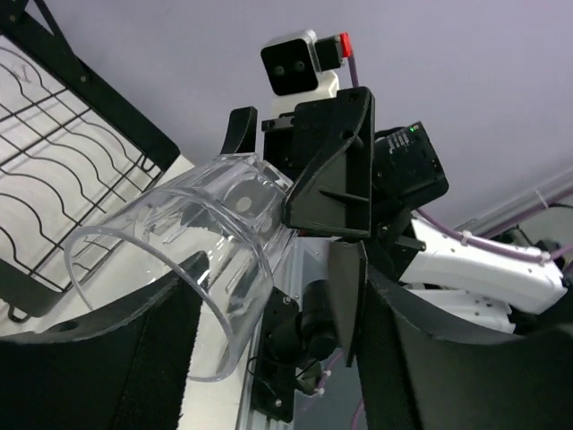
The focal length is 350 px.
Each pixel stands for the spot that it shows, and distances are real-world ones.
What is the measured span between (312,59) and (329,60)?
1.7cm

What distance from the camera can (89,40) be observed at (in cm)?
55.9

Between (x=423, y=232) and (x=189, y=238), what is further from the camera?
(x=423, y=232)

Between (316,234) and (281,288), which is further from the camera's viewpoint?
(281,288)

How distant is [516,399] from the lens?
0.04 metres

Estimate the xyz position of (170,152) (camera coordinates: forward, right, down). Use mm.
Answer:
(507, -177, -95)

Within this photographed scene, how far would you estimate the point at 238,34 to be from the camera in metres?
0.54

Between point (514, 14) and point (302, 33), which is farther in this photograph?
point (514, 14)

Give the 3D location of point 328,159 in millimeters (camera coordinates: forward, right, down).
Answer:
(201, 21, -34)

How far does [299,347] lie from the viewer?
1.531 ft

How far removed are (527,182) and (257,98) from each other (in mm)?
534

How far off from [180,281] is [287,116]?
0.665 ft

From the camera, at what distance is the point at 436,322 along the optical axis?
0.256ft

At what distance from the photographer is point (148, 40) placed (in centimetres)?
55.4

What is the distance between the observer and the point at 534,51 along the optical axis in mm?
526

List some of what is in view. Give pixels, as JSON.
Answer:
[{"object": "glass", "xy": [192, 243]}]

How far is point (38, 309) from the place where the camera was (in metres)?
0.29

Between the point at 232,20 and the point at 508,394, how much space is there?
23.40 inches
